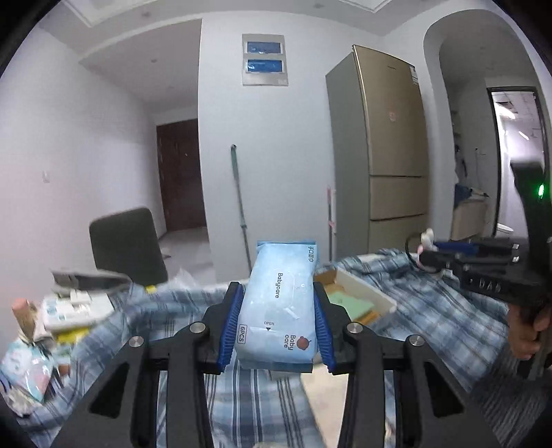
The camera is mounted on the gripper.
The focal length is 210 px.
Input: Could you estimate how far the spot at (x=278, y=309) is from the camera? Give it in meters. A rough figure will do.
Output: 0.1 meters.
Input: Could you estimate how far the spot at (x=177, y=192) is from the camera?
A) 1.6 meters B) 2.4 meters C) 3.7 meters
Output: C)
Input: Could you estimate how far the spot at (x=249, y=190) is from the camera?
A) 1.4 meters B) 7.2 meters C) 2.4 meters D) 4.2 meters
Output: A)
